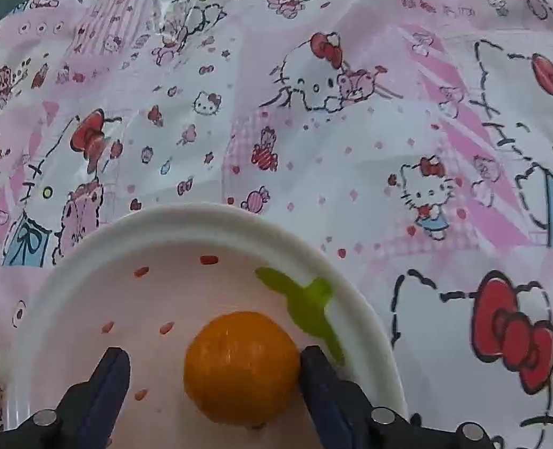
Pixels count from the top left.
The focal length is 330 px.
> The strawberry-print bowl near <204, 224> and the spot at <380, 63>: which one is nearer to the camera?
The strawberry-print bowl near <204, 224>.
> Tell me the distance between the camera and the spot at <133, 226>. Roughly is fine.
Approx. 147 millimetres.
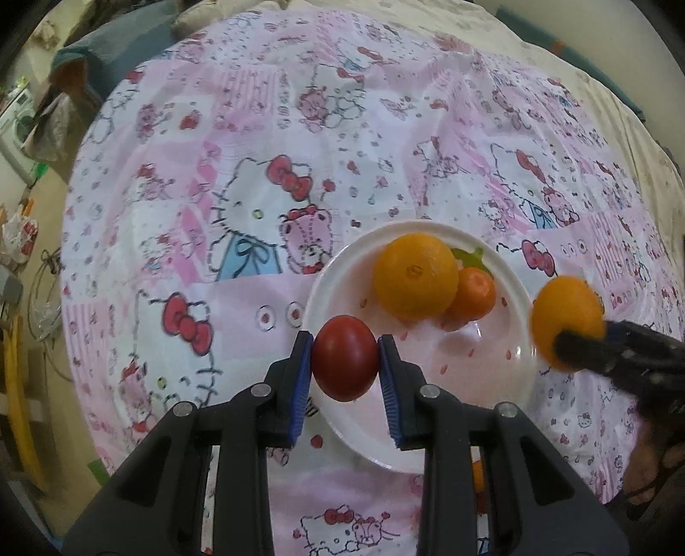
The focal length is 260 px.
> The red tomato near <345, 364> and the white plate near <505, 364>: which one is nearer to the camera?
The red tomato.
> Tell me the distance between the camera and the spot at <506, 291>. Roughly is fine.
Approx. 207 millimetres.
